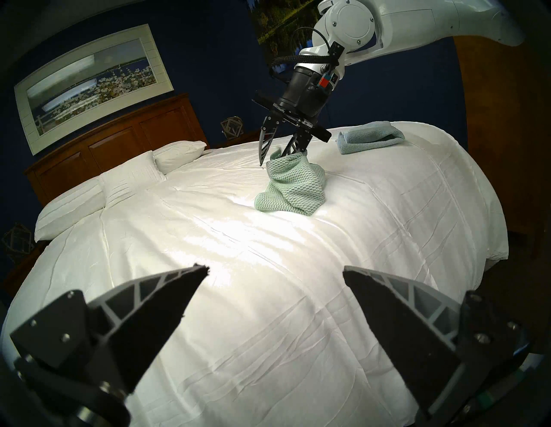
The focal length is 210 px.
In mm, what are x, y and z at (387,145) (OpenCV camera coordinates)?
(253, -150, 445)

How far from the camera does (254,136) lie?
6.769 feet

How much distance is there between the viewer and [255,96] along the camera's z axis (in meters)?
0.331

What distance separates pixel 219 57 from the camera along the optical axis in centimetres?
202.5

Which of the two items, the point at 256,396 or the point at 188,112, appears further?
the point at 188,112

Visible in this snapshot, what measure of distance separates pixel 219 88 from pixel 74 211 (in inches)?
70.10

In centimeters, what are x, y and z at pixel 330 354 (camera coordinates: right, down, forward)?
(6.1, 15.3, 21.0)

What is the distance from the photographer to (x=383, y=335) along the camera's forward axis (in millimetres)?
79

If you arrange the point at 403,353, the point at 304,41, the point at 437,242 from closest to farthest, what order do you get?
the point at 403,353 → the point at 437,242 → the point at 304,41

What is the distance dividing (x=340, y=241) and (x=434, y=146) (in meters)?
0.405

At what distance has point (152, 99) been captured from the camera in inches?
69.91

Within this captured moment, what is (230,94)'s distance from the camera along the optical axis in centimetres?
217.7

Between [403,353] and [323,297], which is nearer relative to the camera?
[403,353]

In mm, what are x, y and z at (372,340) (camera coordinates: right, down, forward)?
(125, 162, 243)

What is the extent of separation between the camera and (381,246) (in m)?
0.287

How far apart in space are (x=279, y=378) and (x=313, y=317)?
0.070 metres

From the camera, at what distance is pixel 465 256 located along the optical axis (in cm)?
37.6

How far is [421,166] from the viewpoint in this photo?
0.394m

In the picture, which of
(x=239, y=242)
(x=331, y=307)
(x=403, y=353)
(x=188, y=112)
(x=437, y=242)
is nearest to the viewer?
(x=403, y=353)

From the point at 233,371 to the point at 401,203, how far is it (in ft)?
1.106

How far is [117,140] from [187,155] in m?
0.838

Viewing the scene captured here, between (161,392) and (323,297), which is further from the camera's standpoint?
(323,297)

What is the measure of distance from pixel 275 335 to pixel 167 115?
2.164 meters
